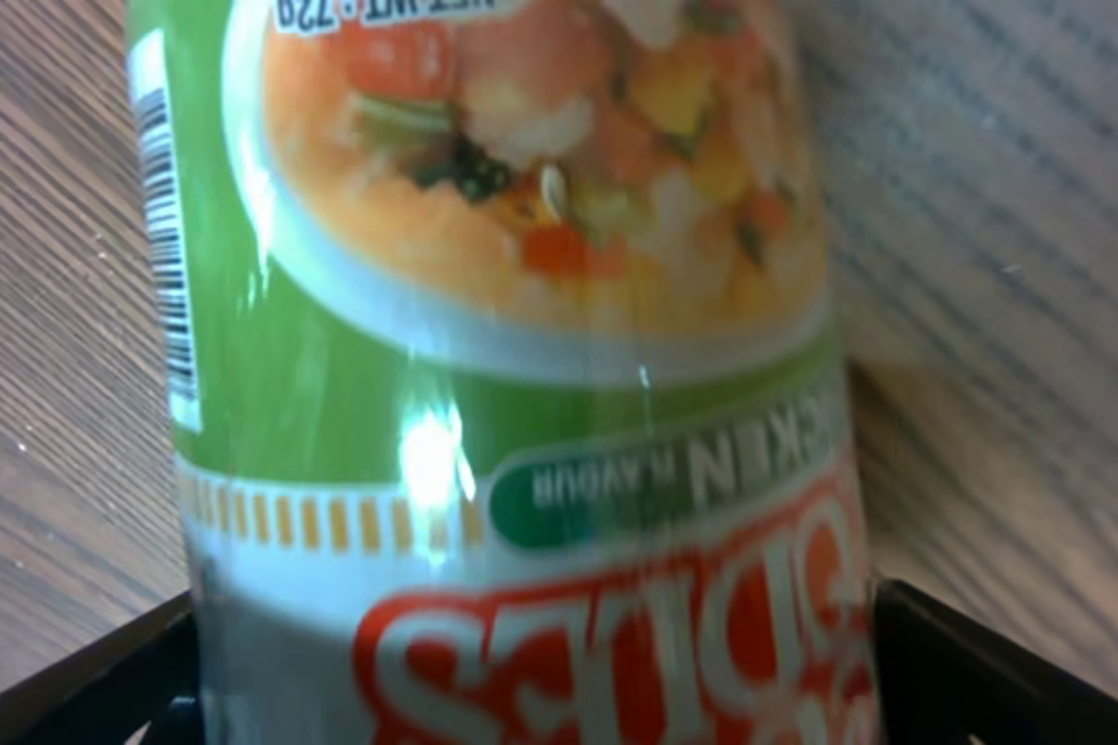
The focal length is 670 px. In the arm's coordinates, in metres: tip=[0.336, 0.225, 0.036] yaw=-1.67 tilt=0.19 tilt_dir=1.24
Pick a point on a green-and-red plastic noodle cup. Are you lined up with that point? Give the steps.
Green-and-red plastic noodle cup: pixel (518, 373)
Spot straight below the gripper: (595, 467)
Gap right in the image ≈ 0.000 m
Gap up in the image ≈ 0.046 m
Image right, in the arm's axes = (cos(yaw), sin(yaw)) = (cos(-1.67), sin(-1.67)) = (-0.099, -0.995)
Image up, in the arm's axes = (-sin(yaw), cos(yaw)) = (0.995, -0.099)
Move = gap right * image right + gap up * image up = 0.000 * (-0.099, -0.995) + 0.046 * (0.995, -0.099) = (0.046, -0.005) m
New position = tip + move = (0.336, 0.225) + (0.046, -0.005) = (0.382, 0.220) m
Distance to move = sqrt(0.046^2 + (-0.005)^2) = 0.046 m
Lined up (within 0.02 m)? 0.046 >= 0.02, so no
